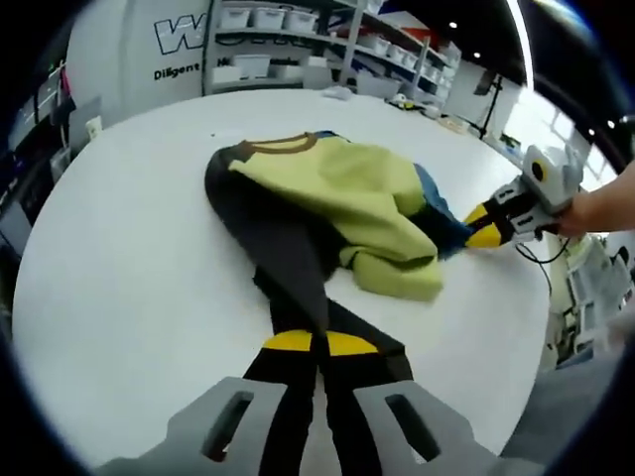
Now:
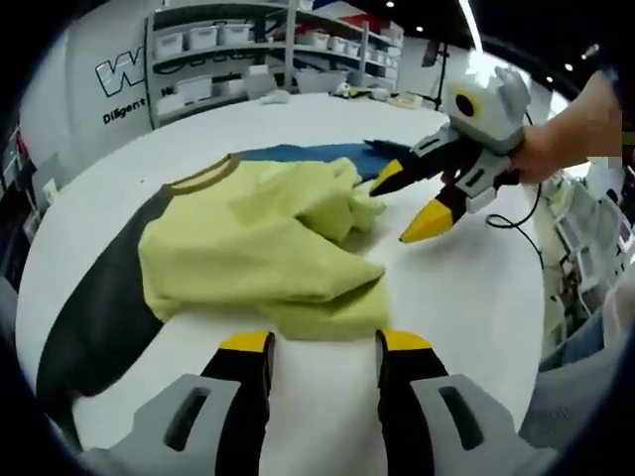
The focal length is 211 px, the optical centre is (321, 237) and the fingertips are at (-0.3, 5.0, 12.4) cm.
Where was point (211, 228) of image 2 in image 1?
[303, 186]
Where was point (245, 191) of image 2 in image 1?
[331, 164]
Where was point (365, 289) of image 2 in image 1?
[426, 261]
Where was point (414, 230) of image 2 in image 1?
[474, 239]
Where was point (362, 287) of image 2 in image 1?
[425, 258]
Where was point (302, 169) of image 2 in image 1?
[386, 157]
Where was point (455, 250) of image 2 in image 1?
[493, 261]
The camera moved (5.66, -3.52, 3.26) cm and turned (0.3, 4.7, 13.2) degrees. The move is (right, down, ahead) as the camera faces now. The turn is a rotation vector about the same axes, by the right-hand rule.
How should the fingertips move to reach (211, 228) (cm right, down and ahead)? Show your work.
In image 1: (303, 186)
Lens distortion: too large to triangulate
Estimated depth: about 18.3 cm
Right of the camera: about -10.5 cm
Down from the camera: about -0.8 cm
Offset = (right, down, depth) - fingertips = (-10.5, -0.8, 18.3) - (-0.3, 5.0, 12.4) = (-10.2, -5.8, 5.9) cm
Would closing now pinch that exact spot? no
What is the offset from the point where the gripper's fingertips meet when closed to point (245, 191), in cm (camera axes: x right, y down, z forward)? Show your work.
In image 1: (331, 164)
Lens distortion: small
Corrected for the turn = (331, 164) rotated by (-0.3, -4.7, -13.2) degrees = (297, 167)
Shift in x = 297 - 245 = 52 px
Pixels from centre = 297 - 321 = -24 px
Depth = (focal length * move right - pixels from centre * move ahead) / shift = (211 * 5.66 - (-24) * 3.26) / 52 = (1194.26 - (-78.24)) / 52 = 1272.5 / 52 = 24.5 cm
Right of the camera: about -9.3 cm
Down from the camera: about -5.6 cm
Offset = (right, down, depth) - fingertips = (-9.3, -5.6, 24.5) - (-0.3, 5.0, 12.4) = (-9.0, -10.6, 12.1) cm
Would closing now pinch that exact spot? no
